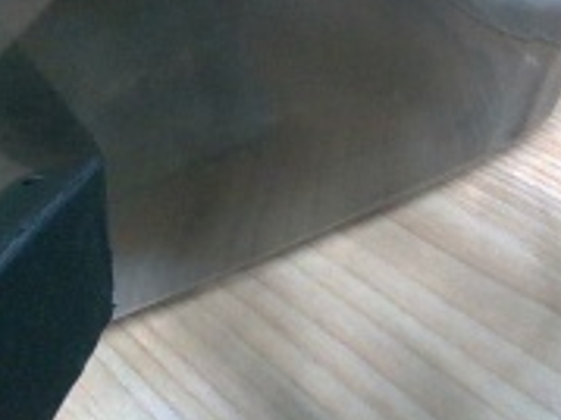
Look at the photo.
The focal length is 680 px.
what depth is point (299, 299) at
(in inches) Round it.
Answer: around 6 inches
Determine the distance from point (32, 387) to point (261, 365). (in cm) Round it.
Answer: around 7 centimetres
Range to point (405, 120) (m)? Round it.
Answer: around 0.14 metres
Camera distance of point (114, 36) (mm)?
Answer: around 82 millimetres
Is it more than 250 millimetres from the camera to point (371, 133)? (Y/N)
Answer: N
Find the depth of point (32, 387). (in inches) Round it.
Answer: around 3 inches
